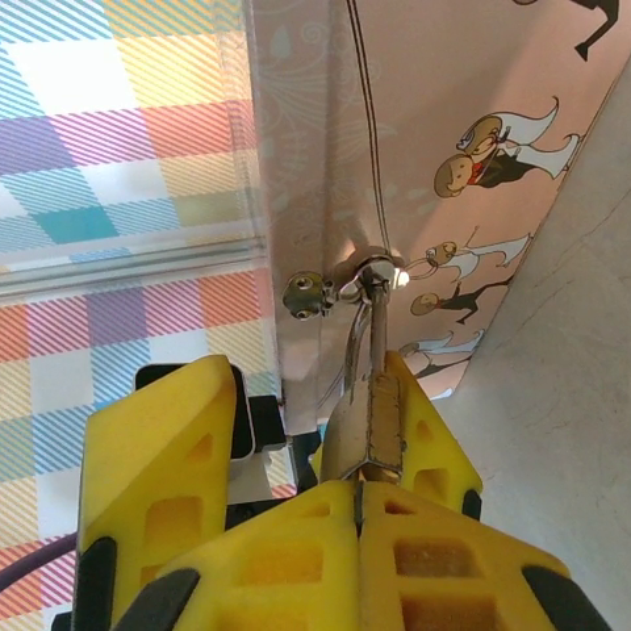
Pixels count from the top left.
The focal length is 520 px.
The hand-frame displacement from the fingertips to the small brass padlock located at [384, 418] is 0.2in to the right, 0.2in up and 0.9in forward.
